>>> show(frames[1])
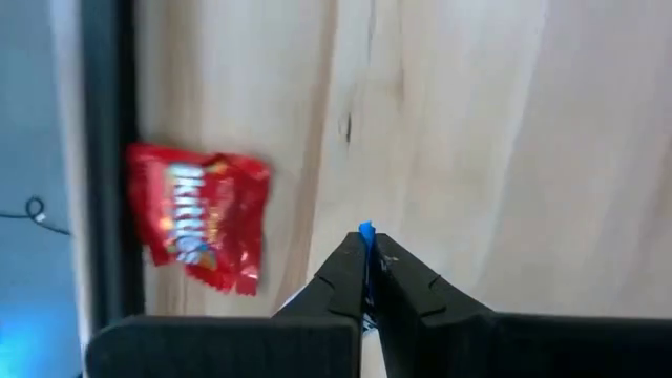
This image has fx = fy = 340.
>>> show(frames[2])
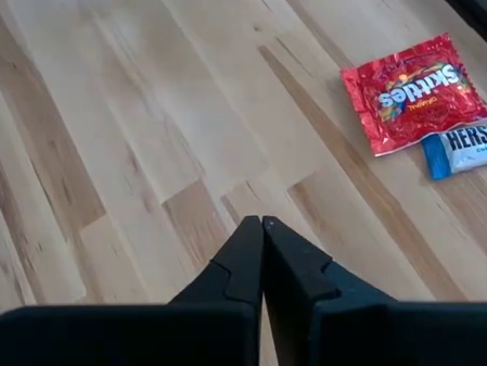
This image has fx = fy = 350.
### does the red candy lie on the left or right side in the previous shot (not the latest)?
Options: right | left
left

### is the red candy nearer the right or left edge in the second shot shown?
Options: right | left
right

